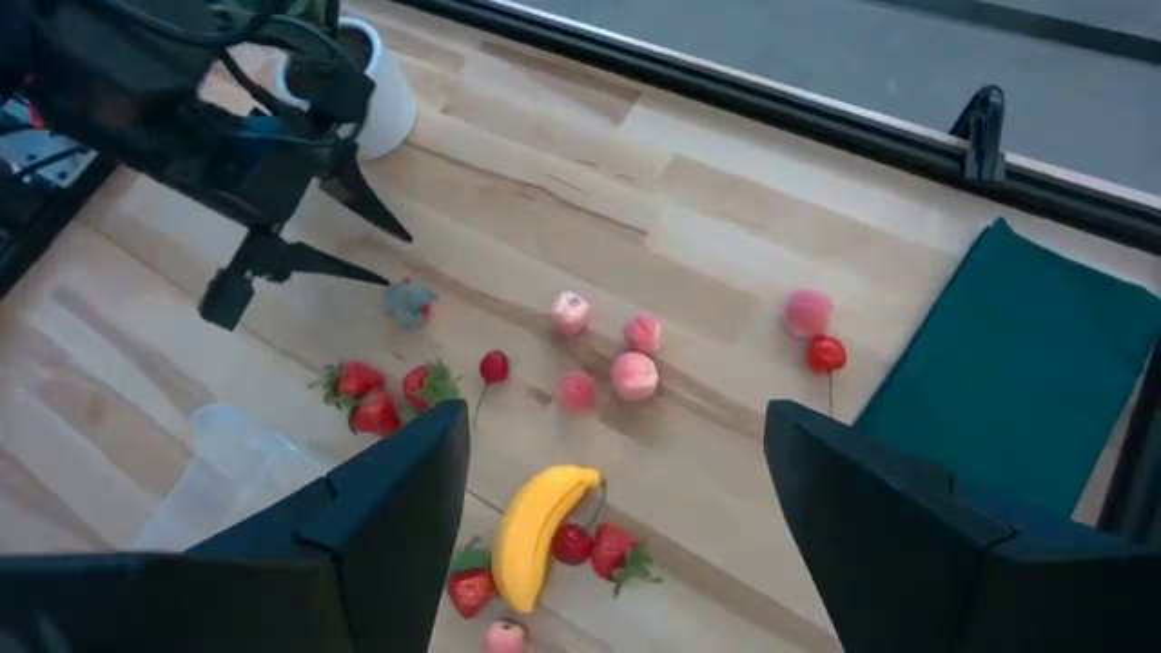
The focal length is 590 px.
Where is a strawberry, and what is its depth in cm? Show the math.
Pixel: (623, 561)
Edges: (603, 522), (630, 580)
Apparent span = √((630 − 603)² + (580 − 522)²) = 64 px
Actual span ≈ 3.7 cm
Distance from the camera = focal length × actual span ÷ apparent span = 590 × 3.7 ÷ 64 = 34.1 cm
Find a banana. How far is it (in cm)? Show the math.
Pixel: (550, 496)
Edges: (500, 596), (570, 464)
Apparent span = √((570 − 500)² + (596 − 464)²) = 149 px
Actual span ≈ 9.0 cm
Distance from the camera = focal length × actual span ÷ apparent span = 590 × 9.0 ÷ 149 = 35.6 cm
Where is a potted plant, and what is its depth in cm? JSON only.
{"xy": [392, 109], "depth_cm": 50.7}
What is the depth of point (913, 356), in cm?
38.0
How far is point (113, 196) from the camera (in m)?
0.578
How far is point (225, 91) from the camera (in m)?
0.595
